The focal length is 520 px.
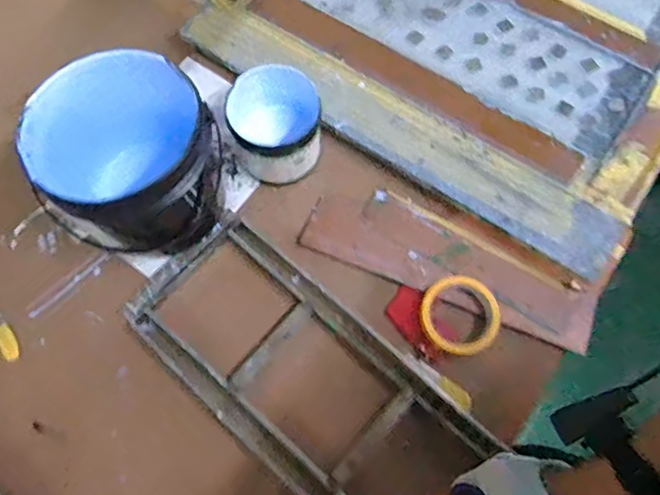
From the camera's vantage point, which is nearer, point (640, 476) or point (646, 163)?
point (640, 476)

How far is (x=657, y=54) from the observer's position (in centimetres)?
79.6

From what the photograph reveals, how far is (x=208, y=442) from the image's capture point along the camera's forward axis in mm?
629

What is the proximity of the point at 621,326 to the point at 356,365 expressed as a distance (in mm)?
1019

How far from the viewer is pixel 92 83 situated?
1.960 ft

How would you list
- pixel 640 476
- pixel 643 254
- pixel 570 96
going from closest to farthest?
pixel 640 476
pixel 570 96
pixel 643 254

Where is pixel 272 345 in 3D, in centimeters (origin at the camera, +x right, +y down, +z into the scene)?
(-7.4, 12.5, 66.4)

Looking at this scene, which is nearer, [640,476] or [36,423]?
[640,476]

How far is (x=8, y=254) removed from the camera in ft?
2.378

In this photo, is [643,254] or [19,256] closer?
[19,256]

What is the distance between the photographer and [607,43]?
2.614ft

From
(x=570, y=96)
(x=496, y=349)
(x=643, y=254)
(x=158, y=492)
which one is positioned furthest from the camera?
(x=643, y=254)

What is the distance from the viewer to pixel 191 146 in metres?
0.588

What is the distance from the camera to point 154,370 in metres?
0.658

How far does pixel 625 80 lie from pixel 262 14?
56.4cm

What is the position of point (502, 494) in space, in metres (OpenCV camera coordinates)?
(0.156, 0.224, 0.473)

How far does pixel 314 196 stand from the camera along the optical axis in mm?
743

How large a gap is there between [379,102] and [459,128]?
0.399 ft

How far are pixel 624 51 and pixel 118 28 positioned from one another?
911 millimetres

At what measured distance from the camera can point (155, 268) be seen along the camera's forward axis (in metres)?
0.705

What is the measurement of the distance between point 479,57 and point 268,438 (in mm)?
619

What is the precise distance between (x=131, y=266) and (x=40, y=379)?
0.179 m

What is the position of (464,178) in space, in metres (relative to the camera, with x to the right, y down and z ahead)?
(0.183, -0.094, 0.712)
